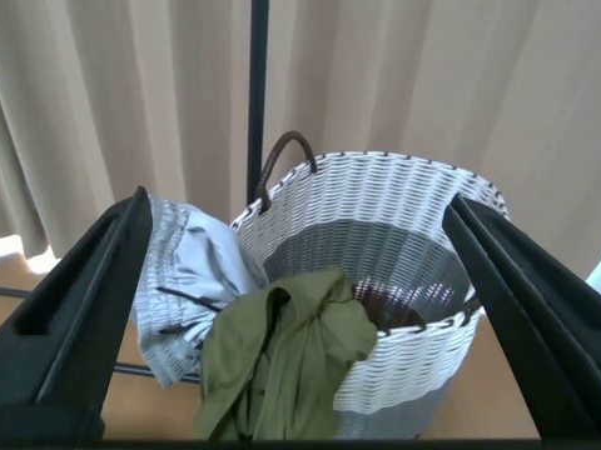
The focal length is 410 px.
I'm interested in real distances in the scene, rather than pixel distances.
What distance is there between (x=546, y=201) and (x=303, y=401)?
2.565ft

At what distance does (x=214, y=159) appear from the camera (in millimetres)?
890

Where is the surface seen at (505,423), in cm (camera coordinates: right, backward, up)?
(39.2, -80.6, -38.2)

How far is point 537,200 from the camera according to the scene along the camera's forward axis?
0.898m

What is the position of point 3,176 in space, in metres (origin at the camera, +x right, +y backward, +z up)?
(-0.660, -0.850, 0.107)

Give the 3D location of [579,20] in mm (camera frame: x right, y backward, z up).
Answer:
(457, -699, 337)

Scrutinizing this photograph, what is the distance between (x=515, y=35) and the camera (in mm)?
739

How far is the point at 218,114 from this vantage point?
2.704 ft

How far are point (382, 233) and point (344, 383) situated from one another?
41.5cm

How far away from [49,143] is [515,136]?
37.79 inches

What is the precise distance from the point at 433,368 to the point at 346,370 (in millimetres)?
130

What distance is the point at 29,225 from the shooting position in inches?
36.12

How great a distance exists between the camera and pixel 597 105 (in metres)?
0.768

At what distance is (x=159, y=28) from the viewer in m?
0.714

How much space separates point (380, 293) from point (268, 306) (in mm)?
519

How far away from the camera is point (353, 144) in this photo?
80.6cm

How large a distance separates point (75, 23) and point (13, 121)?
25.2cm

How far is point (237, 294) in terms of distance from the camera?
405mm
